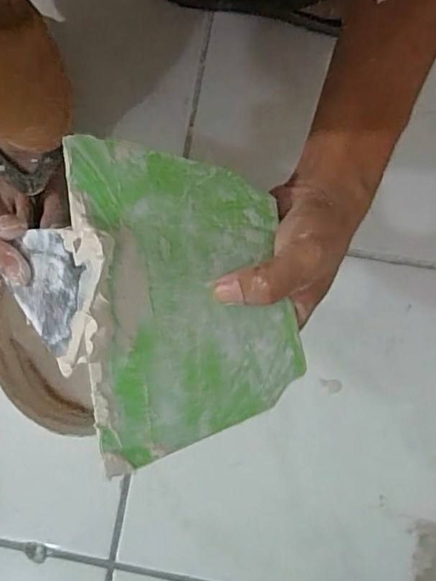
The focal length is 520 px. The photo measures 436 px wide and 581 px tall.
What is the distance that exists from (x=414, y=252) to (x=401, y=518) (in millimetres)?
239

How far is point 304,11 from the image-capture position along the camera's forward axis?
1.681ft

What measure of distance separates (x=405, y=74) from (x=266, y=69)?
262 mm

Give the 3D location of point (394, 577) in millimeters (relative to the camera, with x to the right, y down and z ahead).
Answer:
(143, 237, 456)

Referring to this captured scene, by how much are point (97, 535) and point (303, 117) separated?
0.438 meters

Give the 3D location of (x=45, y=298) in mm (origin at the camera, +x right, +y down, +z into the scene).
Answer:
(-95, 4, 277)

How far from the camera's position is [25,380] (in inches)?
17.61

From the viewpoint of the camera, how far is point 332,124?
328 mm

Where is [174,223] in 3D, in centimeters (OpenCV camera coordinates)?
(-2.5, -3.7, 29.1)

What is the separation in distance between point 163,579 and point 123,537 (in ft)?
0.151

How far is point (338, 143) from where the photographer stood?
1.063 feet

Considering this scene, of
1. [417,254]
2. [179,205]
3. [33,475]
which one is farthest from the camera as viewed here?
[417,254]

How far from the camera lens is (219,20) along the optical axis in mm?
549

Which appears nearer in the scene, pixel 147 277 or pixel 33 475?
pixel 147 277

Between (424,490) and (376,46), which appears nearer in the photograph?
(376,46)

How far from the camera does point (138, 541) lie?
1.436 feet

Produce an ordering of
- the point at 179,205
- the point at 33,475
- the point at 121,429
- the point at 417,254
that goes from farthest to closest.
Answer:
the point at 417,254, the point at 33,475, the point at 179,205, the point at 121,429

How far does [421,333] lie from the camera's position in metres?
0.503

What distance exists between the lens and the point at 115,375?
0.855ft

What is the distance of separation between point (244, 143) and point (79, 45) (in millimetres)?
207

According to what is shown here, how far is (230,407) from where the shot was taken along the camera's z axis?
0.286m

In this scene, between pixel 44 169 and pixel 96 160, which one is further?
pixel 44 169

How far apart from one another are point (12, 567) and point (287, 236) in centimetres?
35.9
